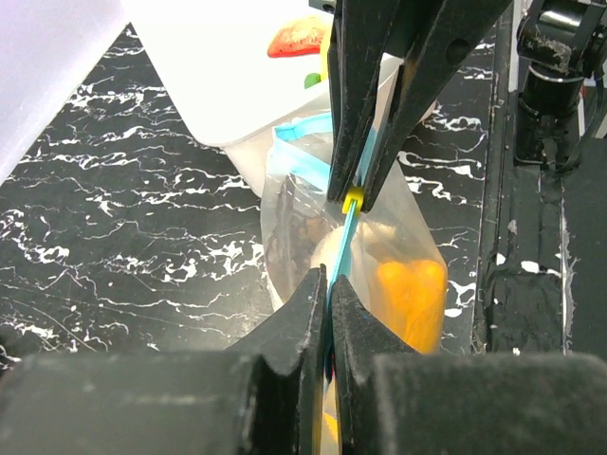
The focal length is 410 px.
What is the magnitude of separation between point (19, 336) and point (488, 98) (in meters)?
0.644

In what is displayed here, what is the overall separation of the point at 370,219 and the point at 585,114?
16.97 inches

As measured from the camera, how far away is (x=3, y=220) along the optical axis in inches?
24.08

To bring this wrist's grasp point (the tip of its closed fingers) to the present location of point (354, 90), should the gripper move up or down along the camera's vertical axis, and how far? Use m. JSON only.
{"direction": "up", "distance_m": 0.071}

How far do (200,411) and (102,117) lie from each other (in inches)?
29.86

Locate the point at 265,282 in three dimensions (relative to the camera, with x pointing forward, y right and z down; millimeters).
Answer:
(453, -41, 61)

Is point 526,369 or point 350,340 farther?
point 350,340

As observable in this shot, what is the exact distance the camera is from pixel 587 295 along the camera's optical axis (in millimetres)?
361

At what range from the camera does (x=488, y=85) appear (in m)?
0.534

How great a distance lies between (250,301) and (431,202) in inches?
8.98

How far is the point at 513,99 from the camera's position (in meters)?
0.510

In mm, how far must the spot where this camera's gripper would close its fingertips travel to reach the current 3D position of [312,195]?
63

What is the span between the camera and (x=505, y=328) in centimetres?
36.7

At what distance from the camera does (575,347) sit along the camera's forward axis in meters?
0.340

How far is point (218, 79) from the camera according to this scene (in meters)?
0.670

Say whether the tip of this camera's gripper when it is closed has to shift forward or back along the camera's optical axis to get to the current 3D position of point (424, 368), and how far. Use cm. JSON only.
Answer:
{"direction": "back", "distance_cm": 11.6}

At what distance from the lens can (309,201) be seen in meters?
0.202

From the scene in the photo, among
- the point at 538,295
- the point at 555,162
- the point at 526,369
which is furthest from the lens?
the point at 555,162

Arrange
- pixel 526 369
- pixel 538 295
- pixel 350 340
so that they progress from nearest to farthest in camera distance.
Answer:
pixel 526 369 < pixel 350 340 < pixel 538 295

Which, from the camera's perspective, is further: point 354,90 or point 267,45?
point 267,45

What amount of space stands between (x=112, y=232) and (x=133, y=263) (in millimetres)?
67

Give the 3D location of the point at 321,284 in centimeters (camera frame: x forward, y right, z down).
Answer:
(12.9, 0.6, 1.8)

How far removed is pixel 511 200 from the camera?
0.436 meters

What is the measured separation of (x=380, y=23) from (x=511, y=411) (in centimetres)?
13.3

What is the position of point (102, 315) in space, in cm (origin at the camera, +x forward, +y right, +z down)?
(48.1, -22.7, 10.0)

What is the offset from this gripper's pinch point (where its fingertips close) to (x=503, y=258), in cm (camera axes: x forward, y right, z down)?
(25.4, 19.4, 1.1)

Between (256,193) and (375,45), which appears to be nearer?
(375,45)
